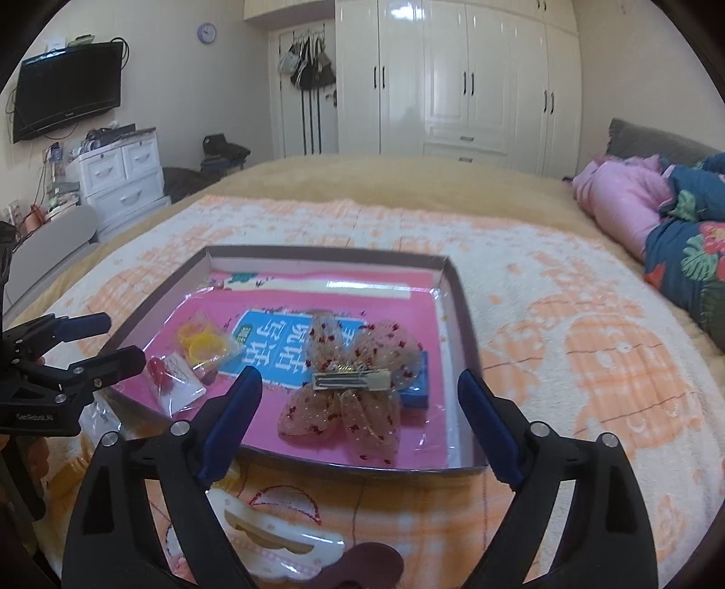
please estimate depth for the white wardrobe at (458,77)
Measure in m. Roughly is fine.
=> Approx. 1.8 m.
Please compare the surface at (288,262) and the surface at (539,133) and say which is nearer to the camera.
=> The surface at (288,262).
What is the distance between the camera and the surface at (551,293) in m? Roughly is fine.
=> Approx. 0.3 m.
Quick one: how much further out is the surface at (439,154) than the surface at (519,272) in m? Roughly is fine.
=> Approx. 1.9 m.
what is distance of the surface at (212,156) to the camera
Measure in m. Roughly is fine.
=> Approx. 1.9 m.
How far are the surface at (539,133) and the white wardrobe at (458,77) from each other in m? Roughly is fine.
=> Approx. 0.9 m.
Please compute the straight-line distance between the surface at (551,293) and the surface at (212,156). Measure in m. Roughly is fine.
=> Approx. 2.5 m.
What's the distance between the surface at (288,262) and the surface at (439,154) in m? Roughly is fine.
=> Approx. 2.4 m.
